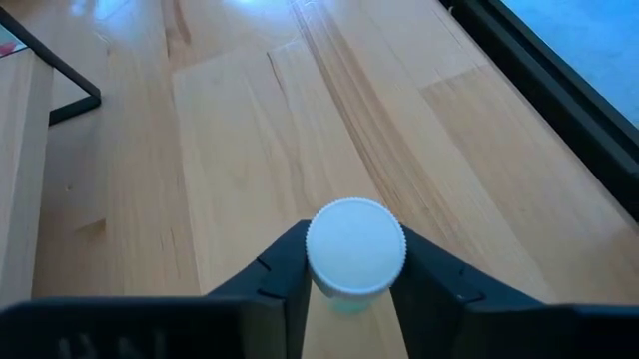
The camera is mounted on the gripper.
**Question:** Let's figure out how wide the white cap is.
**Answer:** 2.5cm

